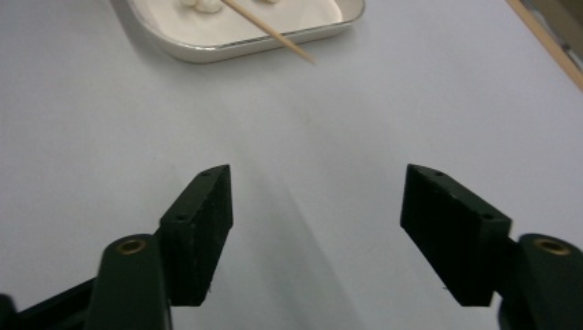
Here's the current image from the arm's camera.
<question>Say whether the spot at pixel x=502, y=180 is located less than 0.1 metres from the camera that shot this. True or false?</question>
<answer>False</answer>
<question>Say whether the spot at pixel x=59, y=215 sits closer to the lens than the spot at pixel x=329, y=195 does. True or false?</question>
<answer>True</answer>
<question>Camera-to-spot at pixel x=268, y=132 range, in m?</question>
<answer>Around 0.161 metres</answer>
<question>How far from the camera would you say the spot at pixel x=124, y=253 is, in m?</question>
<answer>Around 0.060 metres</answer>
<question>What is the depth value of the spot at pixel x=52, y=105, in m?</question>
<answer>Around 0.129 metres</answer>
